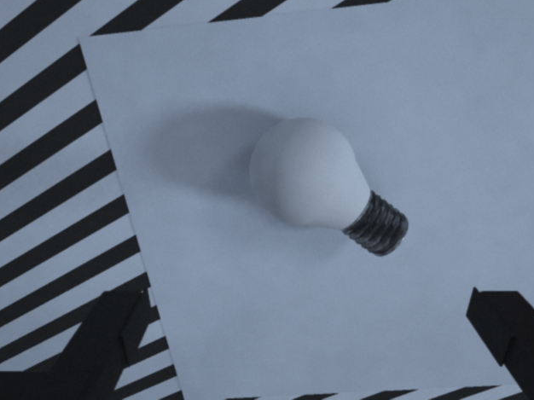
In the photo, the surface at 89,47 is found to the left of the gripper.
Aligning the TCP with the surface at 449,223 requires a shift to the right.
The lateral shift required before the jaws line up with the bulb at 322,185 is 0.008m right.
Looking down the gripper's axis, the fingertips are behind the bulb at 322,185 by 0.046m.
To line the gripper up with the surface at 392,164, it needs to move 0.052m right.
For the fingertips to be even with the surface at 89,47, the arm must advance 0.099m.
